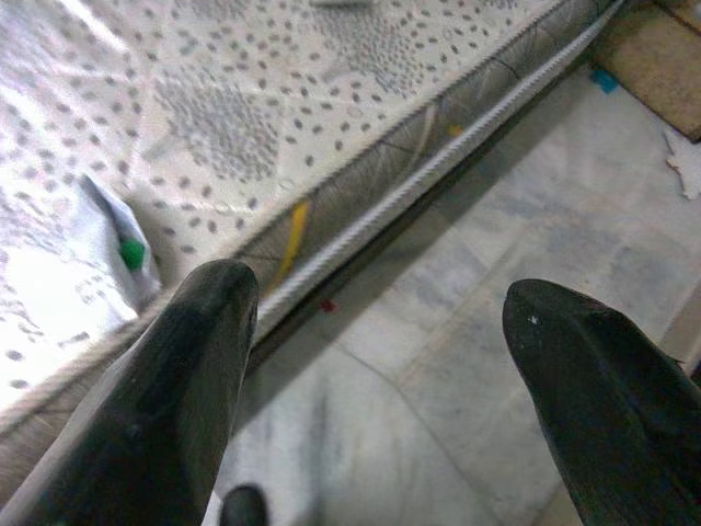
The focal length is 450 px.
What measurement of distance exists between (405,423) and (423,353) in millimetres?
115

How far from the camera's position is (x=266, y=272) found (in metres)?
0.319

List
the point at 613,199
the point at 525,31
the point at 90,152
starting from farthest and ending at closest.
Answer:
1. the point at 613,199
2. the point at 525,31
3. the point at 90,152

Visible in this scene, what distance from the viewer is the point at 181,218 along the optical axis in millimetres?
310

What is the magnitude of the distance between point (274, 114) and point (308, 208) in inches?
3.28

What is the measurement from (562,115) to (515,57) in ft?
1.994

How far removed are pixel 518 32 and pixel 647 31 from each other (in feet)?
2.322

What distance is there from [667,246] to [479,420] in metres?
0.535

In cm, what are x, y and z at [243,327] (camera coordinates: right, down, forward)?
(-2.3, 1.3, 9.3)

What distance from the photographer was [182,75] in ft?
1.137

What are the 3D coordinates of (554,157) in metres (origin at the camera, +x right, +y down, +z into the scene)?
(0.405, -0.217, 0.897)

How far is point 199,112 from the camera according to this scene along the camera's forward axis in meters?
0.338

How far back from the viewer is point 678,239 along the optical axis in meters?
0.891

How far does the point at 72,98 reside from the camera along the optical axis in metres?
0.330

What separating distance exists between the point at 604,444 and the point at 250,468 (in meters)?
0.672

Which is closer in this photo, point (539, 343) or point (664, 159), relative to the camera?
point (539, 343)

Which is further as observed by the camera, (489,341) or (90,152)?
(489,341)

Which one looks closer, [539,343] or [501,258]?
[539,343]

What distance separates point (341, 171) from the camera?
33.8cm

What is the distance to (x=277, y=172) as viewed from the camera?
0.330 m

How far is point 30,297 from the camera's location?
281 mm

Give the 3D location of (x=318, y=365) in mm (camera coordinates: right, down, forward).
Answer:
(-57, 160, 709)

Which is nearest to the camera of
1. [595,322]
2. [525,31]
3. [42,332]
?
[595,322]
